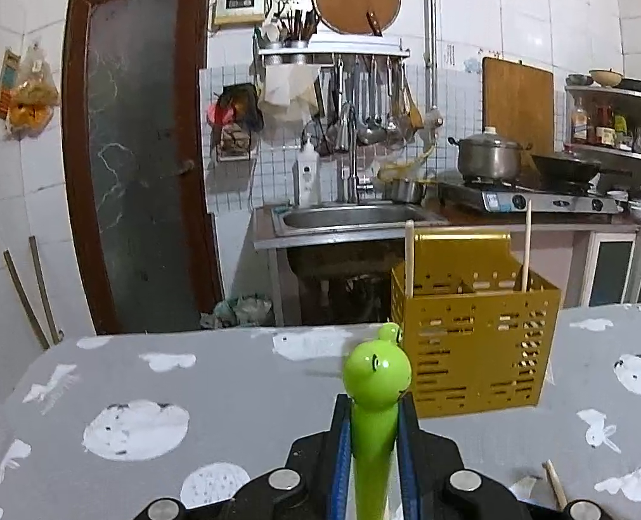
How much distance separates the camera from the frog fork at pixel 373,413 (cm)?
It's roughly 9.3 cm from the lens.

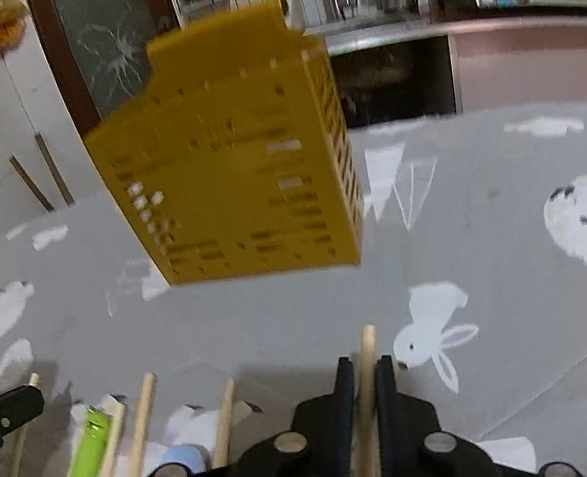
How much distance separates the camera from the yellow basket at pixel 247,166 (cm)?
It's roughly 21.3 cm from the lens.

